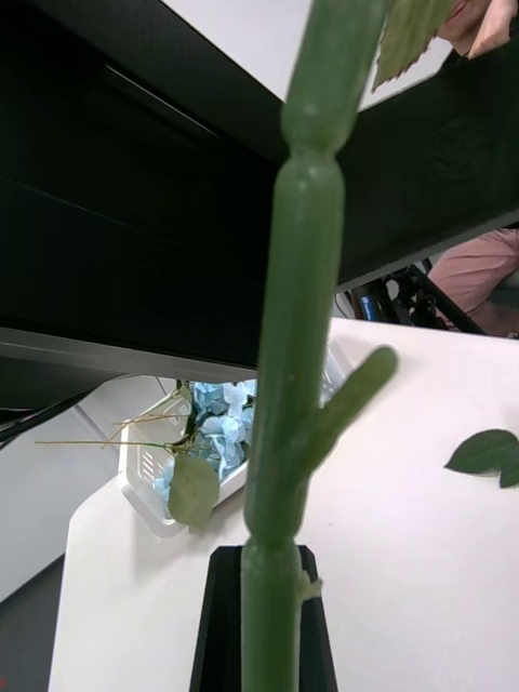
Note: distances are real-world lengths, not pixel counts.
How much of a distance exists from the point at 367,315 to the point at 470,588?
71.3cm

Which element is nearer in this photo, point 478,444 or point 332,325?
point 478,444

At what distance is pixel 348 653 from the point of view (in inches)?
13.62

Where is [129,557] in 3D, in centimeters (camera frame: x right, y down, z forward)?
(-19.0, 31.9, 64.1)

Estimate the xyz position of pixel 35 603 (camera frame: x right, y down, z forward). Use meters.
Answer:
(-1.105, 1.297, 2.122)

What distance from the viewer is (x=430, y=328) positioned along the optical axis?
93.1 centimetres

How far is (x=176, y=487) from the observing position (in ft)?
1.979

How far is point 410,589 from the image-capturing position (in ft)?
1.187

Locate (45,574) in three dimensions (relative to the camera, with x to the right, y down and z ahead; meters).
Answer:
(-1.134, 1.241, 2.293)

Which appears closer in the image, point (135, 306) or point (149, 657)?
point (135, 306)

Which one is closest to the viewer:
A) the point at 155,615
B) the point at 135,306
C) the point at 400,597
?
the point at 135,306

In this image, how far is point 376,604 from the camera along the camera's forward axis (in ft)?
1.205

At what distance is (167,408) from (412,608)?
0.561 m

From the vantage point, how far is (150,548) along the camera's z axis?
2.060 feet

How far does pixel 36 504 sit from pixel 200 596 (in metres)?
2.126

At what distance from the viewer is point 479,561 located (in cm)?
34.9

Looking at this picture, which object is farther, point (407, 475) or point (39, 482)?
point (39, 482)

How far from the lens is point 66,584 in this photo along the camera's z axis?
2.205 feet

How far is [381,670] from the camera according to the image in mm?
322

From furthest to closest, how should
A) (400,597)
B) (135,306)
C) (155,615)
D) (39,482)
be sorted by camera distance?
(39,482)
(155,615)
(400,597)
(135,306)

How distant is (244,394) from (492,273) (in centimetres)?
98.2

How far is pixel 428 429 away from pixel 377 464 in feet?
0.244

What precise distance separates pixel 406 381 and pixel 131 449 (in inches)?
17.43
